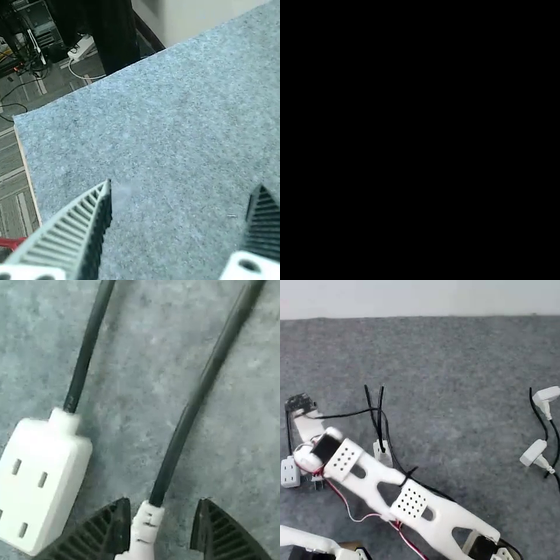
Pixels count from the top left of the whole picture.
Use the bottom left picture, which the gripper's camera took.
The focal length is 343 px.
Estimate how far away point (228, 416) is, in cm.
13.5
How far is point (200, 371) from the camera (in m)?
0.137
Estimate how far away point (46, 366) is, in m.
0.151
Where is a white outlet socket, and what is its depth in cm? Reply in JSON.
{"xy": [34, 486], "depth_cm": 13.3}
